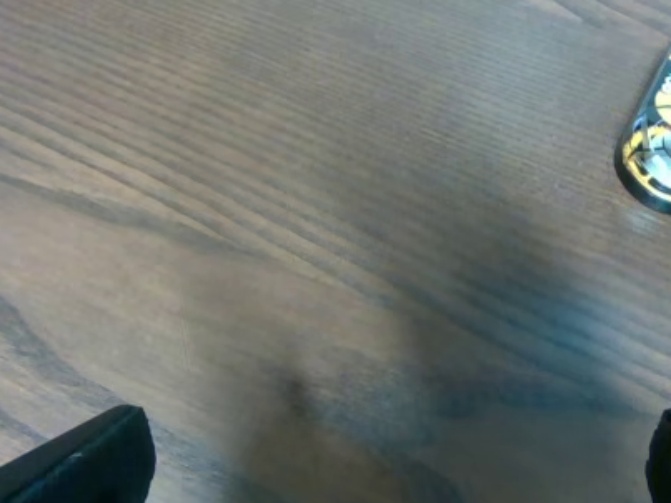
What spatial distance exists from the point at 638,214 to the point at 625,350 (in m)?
0.059

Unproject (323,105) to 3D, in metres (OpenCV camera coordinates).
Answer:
(-0.004, -0.063, 0.236)

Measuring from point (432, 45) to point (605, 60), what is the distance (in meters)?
0.084

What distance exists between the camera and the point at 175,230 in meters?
0.210

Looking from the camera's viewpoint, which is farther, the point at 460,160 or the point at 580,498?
the point at 460,160

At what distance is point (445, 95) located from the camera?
236mm

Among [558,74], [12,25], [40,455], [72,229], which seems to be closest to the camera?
[40,455]

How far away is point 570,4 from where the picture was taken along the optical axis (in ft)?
0.865

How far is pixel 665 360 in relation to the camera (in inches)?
7.01

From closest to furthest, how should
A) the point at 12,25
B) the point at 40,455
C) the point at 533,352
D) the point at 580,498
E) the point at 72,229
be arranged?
1. the point at 40,455
2. the point at 580,498
3. the point at 533,352
4. the point at 72,229
5. the point at 12,25

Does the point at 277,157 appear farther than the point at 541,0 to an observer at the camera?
No

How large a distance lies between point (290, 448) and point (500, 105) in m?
0.165

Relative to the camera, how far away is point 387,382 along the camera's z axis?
18.0cm

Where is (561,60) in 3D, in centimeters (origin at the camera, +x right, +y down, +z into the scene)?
(10.8, -9.1, 24.5)

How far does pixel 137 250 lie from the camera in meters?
0.207

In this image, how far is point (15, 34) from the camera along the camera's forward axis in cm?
26.1

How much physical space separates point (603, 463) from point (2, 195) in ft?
0.775

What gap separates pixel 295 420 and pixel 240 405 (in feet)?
0.061

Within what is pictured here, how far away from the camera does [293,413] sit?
0.580 ft

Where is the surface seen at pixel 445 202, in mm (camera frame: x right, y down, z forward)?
(44, -19, 211)

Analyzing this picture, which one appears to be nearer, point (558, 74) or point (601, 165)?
point (601, 165)

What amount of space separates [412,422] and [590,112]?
158mm

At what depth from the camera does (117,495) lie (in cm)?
9.0
